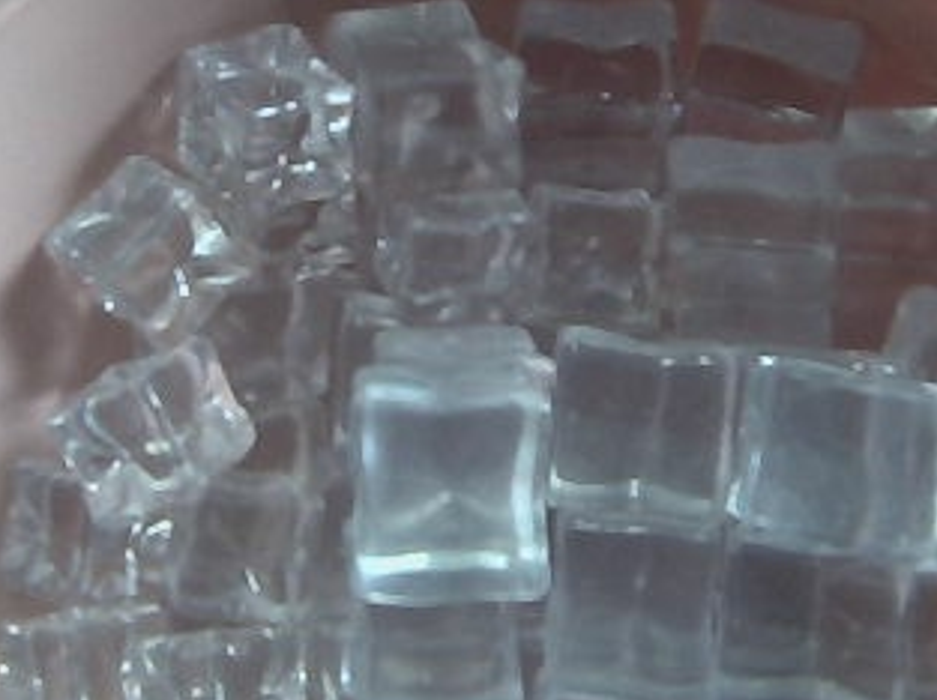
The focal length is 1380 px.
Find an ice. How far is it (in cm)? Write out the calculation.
Pixel: (145, 240)
Edge pixels: (92, 191), (211, 309)
Apparent size = √((211 − 92)² + (309 − 191)²) = 168 px
Physical size ≈ 2.3 cm
Distance = focal length × physical size ÷ apparent size = 1380 × 2.3 ÷ 168 = 18.9 cm
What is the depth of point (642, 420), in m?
0.186
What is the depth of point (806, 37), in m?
0.196
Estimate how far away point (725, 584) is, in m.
0.185
